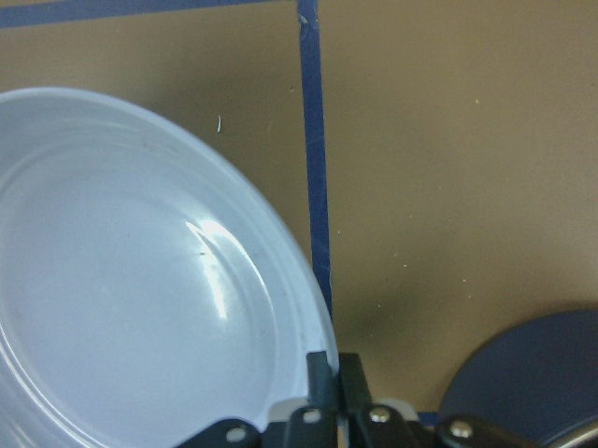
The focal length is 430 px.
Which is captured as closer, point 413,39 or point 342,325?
point 413,39

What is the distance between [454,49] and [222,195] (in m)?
0.133

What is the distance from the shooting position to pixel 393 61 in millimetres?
210

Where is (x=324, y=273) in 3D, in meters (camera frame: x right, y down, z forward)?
(0.013, 0.028, 0.240)

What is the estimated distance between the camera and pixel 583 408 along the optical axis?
0.165 m

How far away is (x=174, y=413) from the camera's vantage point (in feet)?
0.644

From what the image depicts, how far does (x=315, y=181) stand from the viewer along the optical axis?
228 millimetres

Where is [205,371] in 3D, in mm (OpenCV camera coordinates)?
(-42, 65, 190)

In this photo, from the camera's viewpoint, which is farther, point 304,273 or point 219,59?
point 219,59

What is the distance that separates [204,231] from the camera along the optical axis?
17.3 centimetres

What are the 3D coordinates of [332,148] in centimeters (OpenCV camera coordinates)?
(1.6, -3.9, 22.3)

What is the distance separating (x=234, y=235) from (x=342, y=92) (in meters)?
0.095

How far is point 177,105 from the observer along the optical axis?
0.224 metres

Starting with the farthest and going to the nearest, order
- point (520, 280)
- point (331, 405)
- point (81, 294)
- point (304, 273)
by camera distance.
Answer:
point (520, 280)
point (81, 294)
point (304, 273)
point (331, 405)

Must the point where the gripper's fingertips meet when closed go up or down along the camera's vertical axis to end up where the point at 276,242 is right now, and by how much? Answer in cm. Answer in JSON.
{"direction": "up", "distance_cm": 5.1}

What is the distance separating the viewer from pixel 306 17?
0.682ft

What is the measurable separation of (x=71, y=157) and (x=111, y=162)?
0.016 meters

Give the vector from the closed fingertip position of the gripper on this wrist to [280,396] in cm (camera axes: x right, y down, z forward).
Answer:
(-2.0, 1.5, 2.4)

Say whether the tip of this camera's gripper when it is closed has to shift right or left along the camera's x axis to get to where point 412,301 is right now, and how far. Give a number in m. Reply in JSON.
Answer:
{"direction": "right", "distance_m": 0.050}

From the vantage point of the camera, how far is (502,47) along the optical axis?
0.204m

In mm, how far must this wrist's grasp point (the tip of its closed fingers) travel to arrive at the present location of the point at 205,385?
64

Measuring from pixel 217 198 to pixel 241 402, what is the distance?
0.093 metres

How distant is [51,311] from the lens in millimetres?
188

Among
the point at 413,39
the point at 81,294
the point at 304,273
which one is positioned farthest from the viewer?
the point at 413,39

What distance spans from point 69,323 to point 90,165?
0.237 ft

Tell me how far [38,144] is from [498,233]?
0.214m
